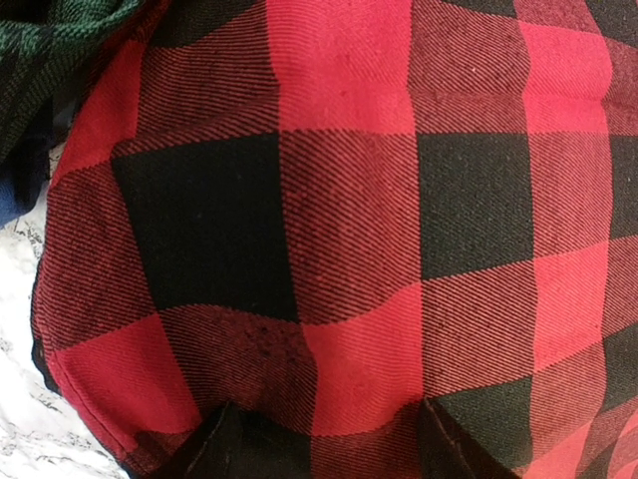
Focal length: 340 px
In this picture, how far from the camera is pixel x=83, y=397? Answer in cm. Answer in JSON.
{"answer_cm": 6.7}
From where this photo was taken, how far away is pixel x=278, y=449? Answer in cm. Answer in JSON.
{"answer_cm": 8.3}
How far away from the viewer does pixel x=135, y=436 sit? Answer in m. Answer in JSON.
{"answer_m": 0.076}
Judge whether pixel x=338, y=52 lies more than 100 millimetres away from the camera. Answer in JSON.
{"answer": false}
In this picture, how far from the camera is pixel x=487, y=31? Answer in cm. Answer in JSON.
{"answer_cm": 7.6}
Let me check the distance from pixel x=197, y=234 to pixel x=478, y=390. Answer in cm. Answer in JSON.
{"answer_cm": 9.3}
